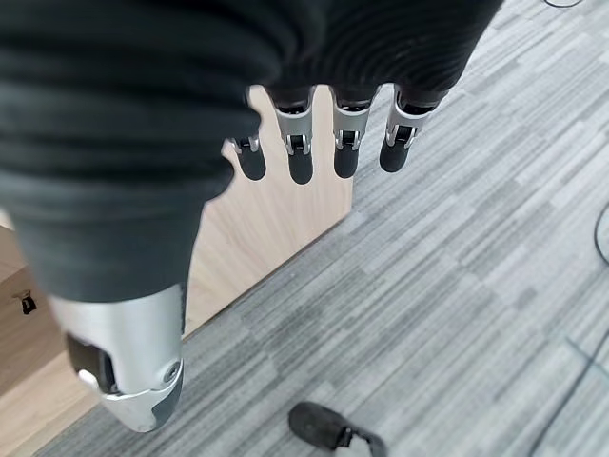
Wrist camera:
Is distance camera to the point at column 503, row 67 smaller than 160 cm? Return a boolean. True
I'm wondering how far the point at column 156, row 123 is from the point at column 347, row 407. (Unit: centimetres) ~64.4 cm.
What's the depth of the point at column 347, row 407 in this frame, in centimetres? ~57.8 cm.
